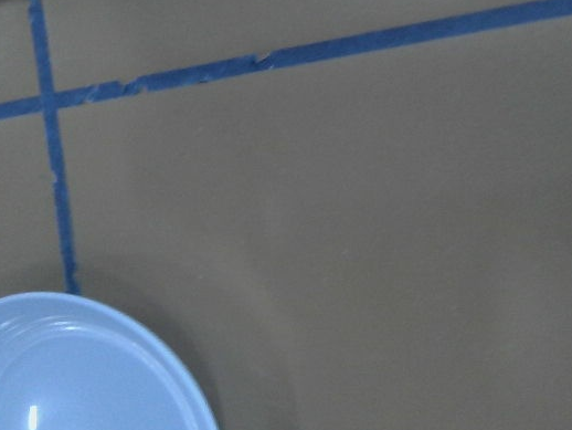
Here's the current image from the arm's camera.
depth of pixel (151, 222) I'd estimate 0.293 metres.
Checking: how far is pixel (537, 11) from my camera right now? Somewhere near 0.234 metres.
If I'm looking through this camera, how far away is pixel (3, 163)? Its depth is about 0.316 metres.
Can you tell how far pixel (420, 142) is from the camera? Roughly 0.251 metres from the viewpoint.
Where along the depth axis is pixel (75, 358), counting from the camera? Approximately 0.306 metres.
dist pixel (3, 163) to pixel (151, 222)? approx 0.105 metres
